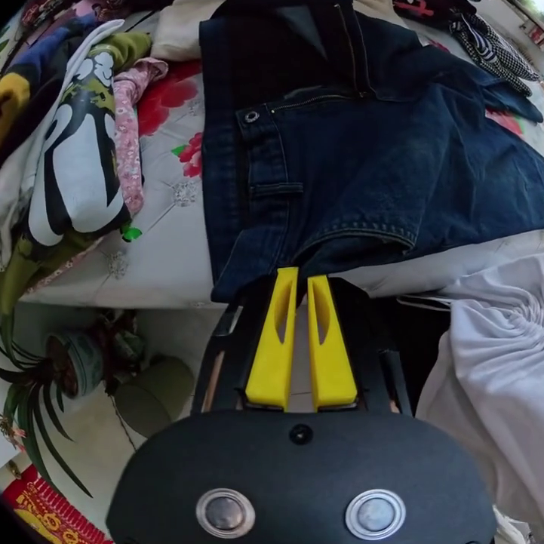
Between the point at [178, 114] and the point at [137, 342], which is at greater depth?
point at [137, 342]

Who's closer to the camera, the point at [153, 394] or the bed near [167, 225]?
bed near [167, 225]

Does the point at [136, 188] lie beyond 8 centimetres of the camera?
Yep

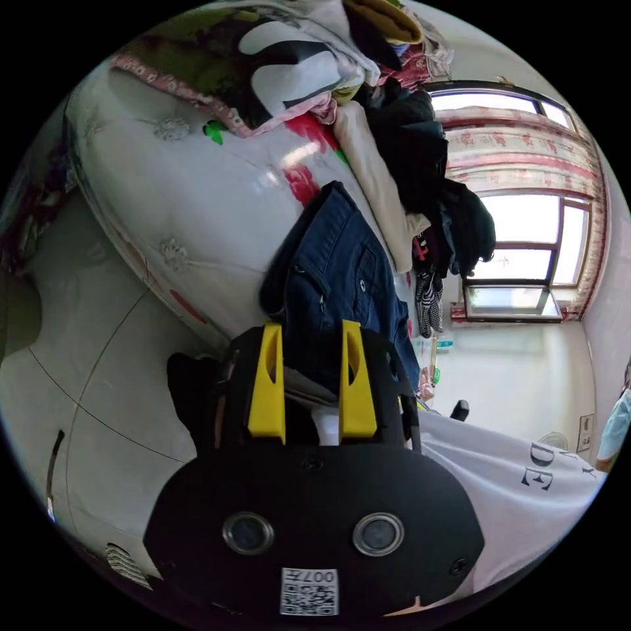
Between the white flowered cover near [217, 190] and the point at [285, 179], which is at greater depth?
point at [285, 179]

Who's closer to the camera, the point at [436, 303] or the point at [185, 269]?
point at [185, 269]

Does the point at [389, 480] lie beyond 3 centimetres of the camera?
Yep

